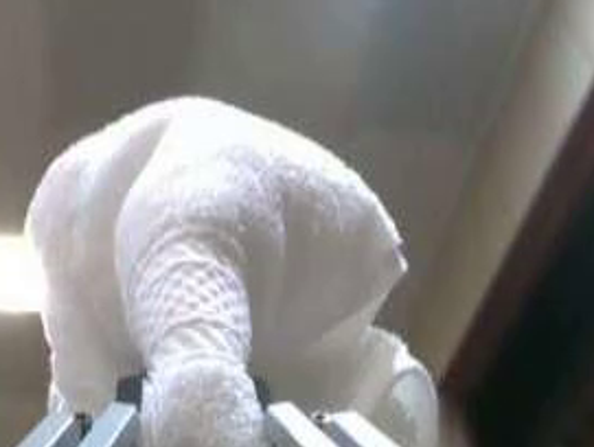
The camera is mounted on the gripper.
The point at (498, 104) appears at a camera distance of 58 in.
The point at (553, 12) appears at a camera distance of 52 in.
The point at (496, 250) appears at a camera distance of 59 in.
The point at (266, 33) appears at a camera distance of 50 in.
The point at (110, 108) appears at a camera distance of 53 in.
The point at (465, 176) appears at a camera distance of 63 in.
